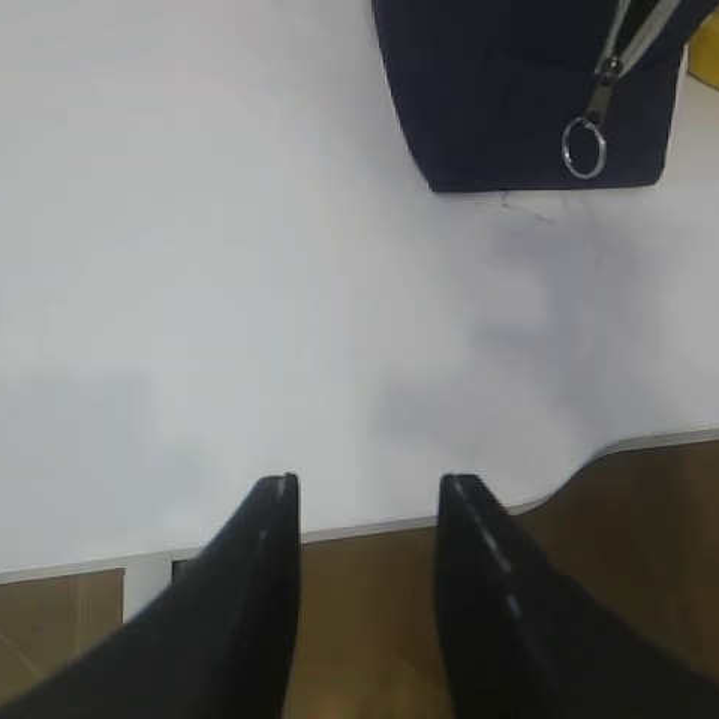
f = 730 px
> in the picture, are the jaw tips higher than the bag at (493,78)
no
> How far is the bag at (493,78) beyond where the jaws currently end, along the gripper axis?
approximately 11.0in
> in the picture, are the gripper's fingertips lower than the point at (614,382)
yes
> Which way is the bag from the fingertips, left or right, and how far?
right: 2.5in
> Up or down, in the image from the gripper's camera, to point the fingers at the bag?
up
